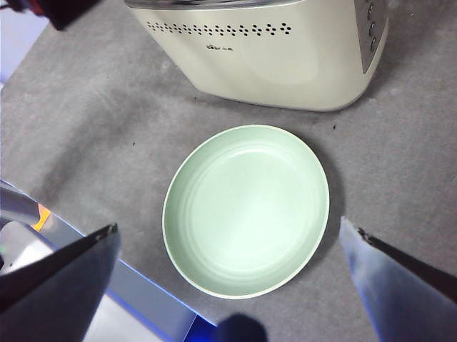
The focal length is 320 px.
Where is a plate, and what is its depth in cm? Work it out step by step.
Location: (246, 209)
Opposite edges: (182, 275), (309, 148)
Size in the image = √((309 − 182)² + (275 − 148)²) = 180 px
Physical size ≈ 19.8 cm
Depth = focal length × physical size ÷ size in the image = 320 × 19.8 ÷ 180 = 35.2 cm
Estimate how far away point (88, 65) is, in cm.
64.9
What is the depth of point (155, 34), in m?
0.361
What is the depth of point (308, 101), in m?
0.362
